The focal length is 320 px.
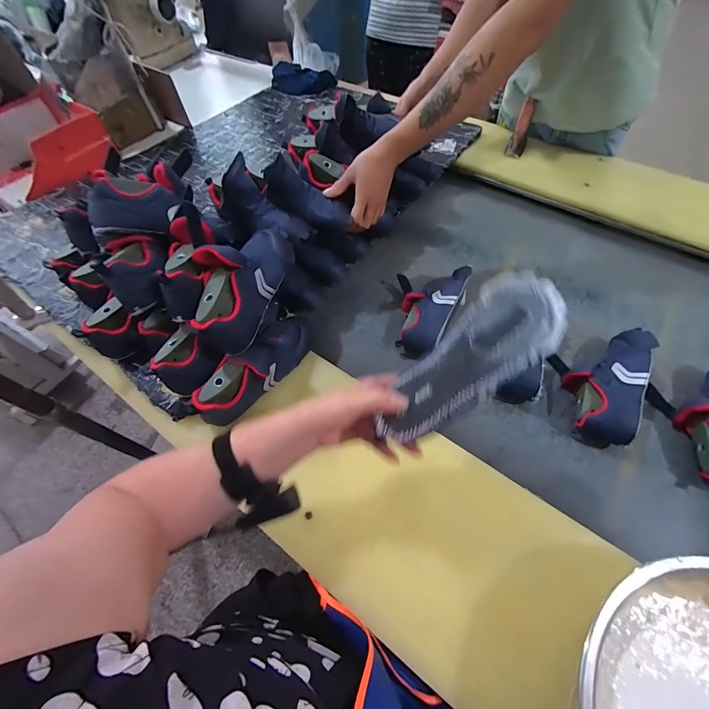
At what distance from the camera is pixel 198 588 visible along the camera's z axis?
103.9 cm

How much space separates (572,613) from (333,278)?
63.9 centimetres

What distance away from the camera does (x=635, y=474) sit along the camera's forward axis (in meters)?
0.529

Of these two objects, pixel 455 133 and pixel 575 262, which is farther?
pixel 455 133

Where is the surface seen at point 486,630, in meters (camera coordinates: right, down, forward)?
(0.162, 0.338, 0.394)

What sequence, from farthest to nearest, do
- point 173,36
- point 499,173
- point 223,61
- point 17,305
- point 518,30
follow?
point 223,61 → point 173,36 → point 499,173 → point 17,305 → point 518,30

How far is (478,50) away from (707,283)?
0.757 m

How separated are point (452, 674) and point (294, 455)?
12.75 inches

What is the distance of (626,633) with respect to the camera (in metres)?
0.360

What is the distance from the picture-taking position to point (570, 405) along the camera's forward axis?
59.8 cm

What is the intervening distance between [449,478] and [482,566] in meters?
0.116

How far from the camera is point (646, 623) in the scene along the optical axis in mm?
370

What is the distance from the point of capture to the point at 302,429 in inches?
13.65

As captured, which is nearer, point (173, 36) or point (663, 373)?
point (663, 373)

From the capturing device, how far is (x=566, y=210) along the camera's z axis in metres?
0.897

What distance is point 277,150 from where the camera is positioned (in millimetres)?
970

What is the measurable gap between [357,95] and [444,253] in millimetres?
762

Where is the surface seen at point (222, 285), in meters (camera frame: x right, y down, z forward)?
(-0.188, -0.098, 0.457)

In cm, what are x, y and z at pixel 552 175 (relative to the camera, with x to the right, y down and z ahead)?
(57.3, -51.8, 93.1)

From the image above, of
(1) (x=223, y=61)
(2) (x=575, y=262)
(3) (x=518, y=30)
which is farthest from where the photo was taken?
(1) (x=223, y=61)

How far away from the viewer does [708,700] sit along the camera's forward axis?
0.338 metres

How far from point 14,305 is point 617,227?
54.58 inches

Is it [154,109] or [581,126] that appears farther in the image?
[154,109]
